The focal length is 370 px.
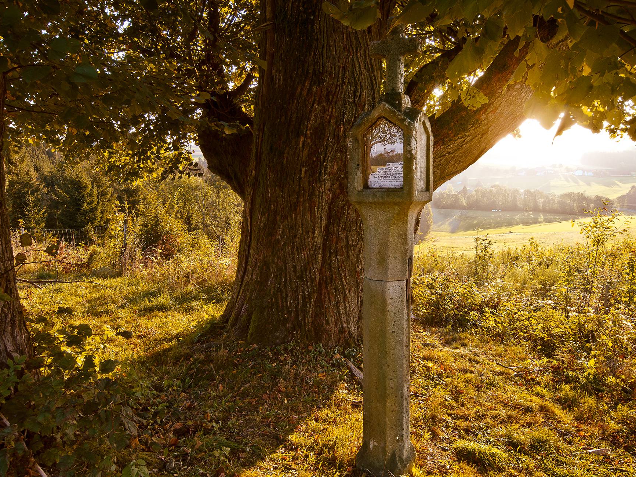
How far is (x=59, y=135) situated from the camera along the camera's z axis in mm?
5735

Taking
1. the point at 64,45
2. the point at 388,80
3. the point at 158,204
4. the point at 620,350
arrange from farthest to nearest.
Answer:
the point at 158,204
the point at 620,350
the point at 388,80
the point at 64,45

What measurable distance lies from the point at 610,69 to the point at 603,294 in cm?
598

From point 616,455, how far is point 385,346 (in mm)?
2465

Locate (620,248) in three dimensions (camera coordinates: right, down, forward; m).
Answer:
(5.78, 0.19, 6.76)

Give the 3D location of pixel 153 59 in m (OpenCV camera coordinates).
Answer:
(-2.05, -2.24, 4.66)

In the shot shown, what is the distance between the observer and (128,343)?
4643mm

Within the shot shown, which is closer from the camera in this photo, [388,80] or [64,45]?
[64,45]

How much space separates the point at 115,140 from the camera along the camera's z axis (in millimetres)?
3392

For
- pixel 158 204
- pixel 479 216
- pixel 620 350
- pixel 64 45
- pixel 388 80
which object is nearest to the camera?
pixel 64 45

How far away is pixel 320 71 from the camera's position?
3.82 meters

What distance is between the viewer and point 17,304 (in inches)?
103

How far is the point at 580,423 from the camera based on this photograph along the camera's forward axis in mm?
3452

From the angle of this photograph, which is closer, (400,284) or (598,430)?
(400,284)

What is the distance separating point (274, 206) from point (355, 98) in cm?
145

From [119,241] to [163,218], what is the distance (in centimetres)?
320

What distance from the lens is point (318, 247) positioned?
409 cm

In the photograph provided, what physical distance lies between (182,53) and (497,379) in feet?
20.5

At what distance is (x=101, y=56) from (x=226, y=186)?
19177mm

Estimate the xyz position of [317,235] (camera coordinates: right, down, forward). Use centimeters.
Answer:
(0, -3, 406)

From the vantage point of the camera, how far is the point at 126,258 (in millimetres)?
8744

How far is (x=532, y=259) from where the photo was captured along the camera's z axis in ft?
30.2
